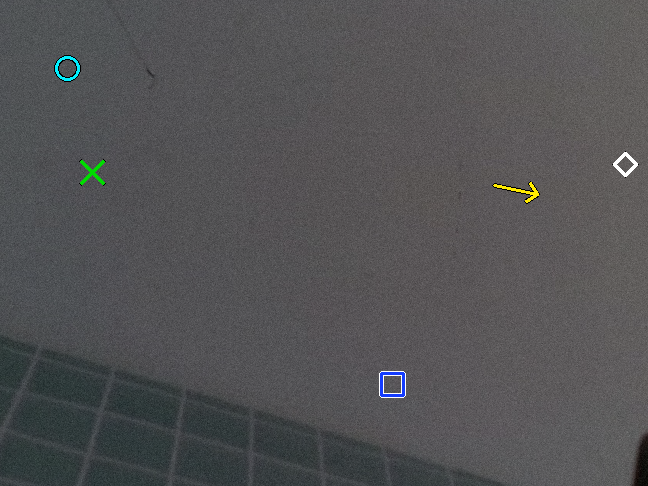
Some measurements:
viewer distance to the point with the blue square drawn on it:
64.8 centimeters
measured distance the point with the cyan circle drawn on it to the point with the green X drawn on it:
6.4 centimeters
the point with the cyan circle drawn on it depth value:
55.4 centimeters
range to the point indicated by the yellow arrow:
60.4 centimeters
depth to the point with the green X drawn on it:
57.8 centimeters
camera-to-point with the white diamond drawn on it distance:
60.1 centimeters
